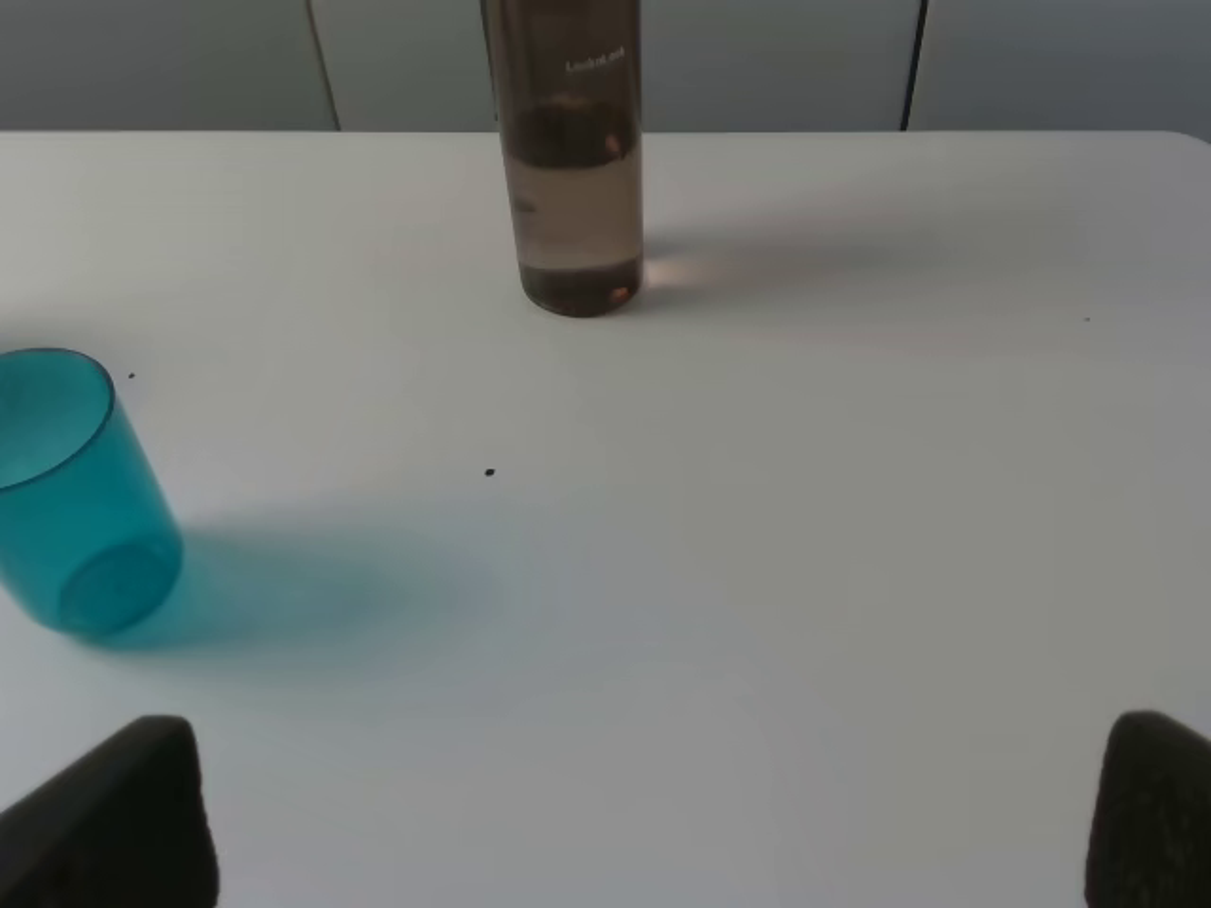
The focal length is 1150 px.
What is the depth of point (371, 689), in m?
0.416
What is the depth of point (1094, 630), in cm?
42.7
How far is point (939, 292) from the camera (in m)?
0.563
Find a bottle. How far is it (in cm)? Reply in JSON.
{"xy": [561, 55], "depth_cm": 46.6}
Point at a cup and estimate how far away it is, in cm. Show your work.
Pixel: (89, 540)
Opposite edges: (91, 360), (91, 636)
Size in pixels = 636 − 360 = 276 px
Physical size ≈ 10.3 cm
Distance = focal length × physical size / size in pixels = 1150 × 10.3 / 276 = 42.9 cm
